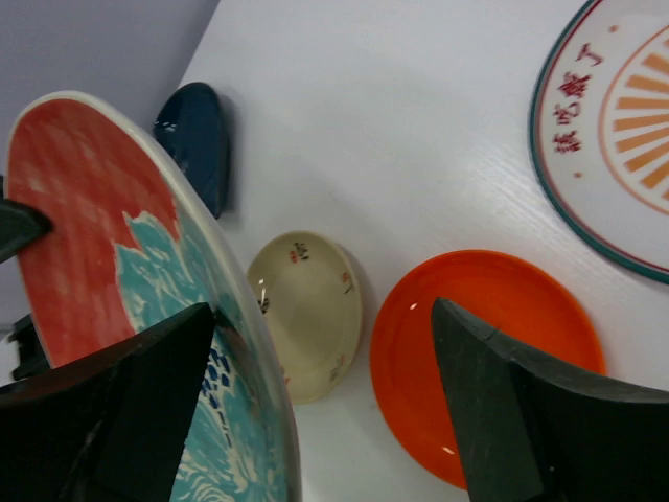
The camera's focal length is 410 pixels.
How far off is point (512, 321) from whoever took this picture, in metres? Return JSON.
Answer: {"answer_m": 0.260}
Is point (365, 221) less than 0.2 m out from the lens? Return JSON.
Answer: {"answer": false}
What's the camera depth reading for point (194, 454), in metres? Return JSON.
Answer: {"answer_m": 0.189}
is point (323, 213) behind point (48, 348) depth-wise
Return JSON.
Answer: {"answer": true}
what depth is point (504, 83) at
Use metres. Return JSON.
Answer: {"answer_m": 0.288}
